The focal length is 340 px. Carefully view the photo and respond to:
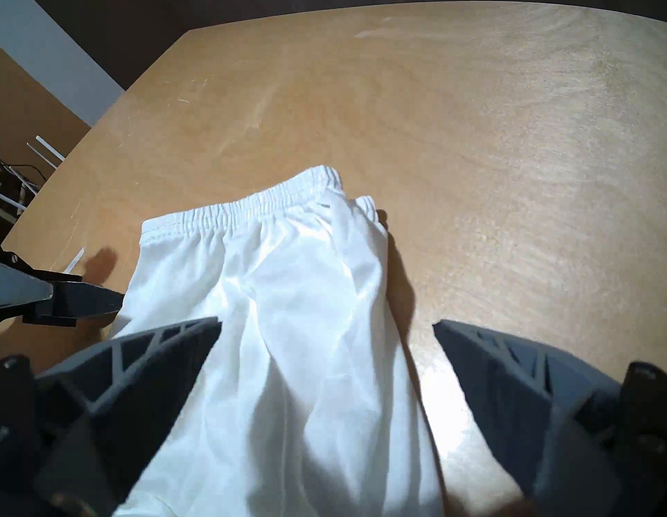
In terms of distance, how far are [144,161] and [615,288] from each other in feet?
1.251

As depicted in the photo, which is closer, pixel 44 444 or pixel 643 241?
pixel 44 444

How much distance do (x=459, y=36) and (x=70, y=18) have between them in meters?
2.163

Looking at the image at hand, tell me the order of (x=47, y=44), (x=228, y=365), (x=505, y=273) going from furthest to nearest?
(x=47, y=44), (x=228, y=365), (x=505, y=273)

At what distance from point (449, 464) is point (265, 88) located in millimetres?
293

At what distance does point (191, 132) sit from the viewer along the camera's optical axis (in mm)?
304

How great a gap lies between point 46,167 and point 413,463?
175.6 cm

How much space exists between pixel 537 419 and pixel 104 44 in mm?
2284

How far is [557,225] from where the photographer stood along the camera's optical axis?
121mm

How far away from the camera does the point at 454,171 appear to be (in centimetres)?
15.3

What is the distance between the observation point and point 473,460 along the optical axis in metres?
0.102

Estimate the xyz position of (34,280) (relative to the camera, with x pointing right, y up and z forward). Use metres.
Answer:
(-0.158, -0.014, 0.156)

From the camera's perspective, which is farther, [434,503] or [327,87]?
[327,87]

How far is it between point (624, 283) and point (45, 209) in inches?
24.60

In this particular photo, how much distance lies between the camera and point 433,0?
75.7 cm

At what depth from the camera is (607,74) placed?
5.36 inches

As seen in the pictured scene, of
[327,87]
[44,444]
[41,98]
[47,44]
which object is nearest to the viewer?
[44,444]

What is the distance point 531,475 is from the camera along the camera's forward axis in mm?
65

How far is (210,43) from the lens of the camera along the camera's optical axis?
0.426 meters

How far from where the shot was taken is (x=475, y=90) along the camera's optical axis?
170 mm

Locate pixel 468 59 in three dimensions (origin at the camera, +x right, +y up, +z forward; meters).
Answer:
(0.082, 0.118, 0.183)

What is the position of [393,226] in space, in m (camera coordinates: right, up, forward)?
(0.028, 0.014, 0.155)
